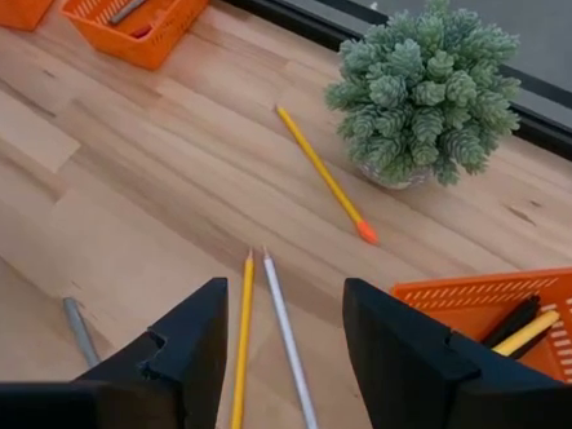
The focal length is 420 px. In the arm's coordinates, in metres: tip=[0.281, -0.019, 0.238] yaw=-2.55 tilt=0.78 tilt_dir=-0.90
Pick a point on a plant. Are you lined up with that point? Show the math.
Plant: at (429, 91)
Going straight down, the gripper lands at: (288, 372)
Offset right in the picture ~ 0.103 m
Offset up in the picture ~ 0.175 m
Picture right, in the arm's axes = (cos(yaw), sin(yaw)) = (cos(-2.55), sin(-2.55)) = (-0.830, -0.558)
Picture up, in the arm's axes = (-sin(yaw), cos(yaw)) = (0.558, -0.830)
Move = offset right * picture right + offset up * picture up = 0.103 * (-0.830, -0.558) + 0.175 * (0.558, -0.830) = (0.012, -0.203) m
Target = tip + move = (0.281, -0.019) + (0.012, -0.203) = (0.293, -0.222) m
Length of the move = sqrt(0.012**2 + (-0.203)**2) = 0.203 m
Lined up (within 0.02 m)? 0.203 >= 0.02, so no
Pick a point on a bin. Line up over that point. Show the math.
Bin: at (506, 328)
Going straight down, the gripper lands at: (288, 372)
Offset right in the picture ~ 0.175 m
Offset up in the picture ~ 0.031 m
Picture right, in the arm's axes = (cos(yaw), sin(yaw)) = (cos(-2.55), sin(-2.55)) = (-0.830, -0.558)
Picture up, in the arm's axes = (-sin(yaw), cos(yaw)) = (0.558, -0.830)
Move = offset right * picture right + offset up * picture up = 0.175 * (-0.830, -0.558) + 0.031 * (0.558, -0.830) = (-0.128, -0.123) m
Target = tip + move = (0.281, -0.019) + (-0.128, -0.123) = (0.153, -0.142) m
Length of the move = sqrt((-0.128)**2 + (-0.123)**2) = 0.178 m
Lined up to begin with (within 0.02 m)? 0.178 >= 0.02, so no
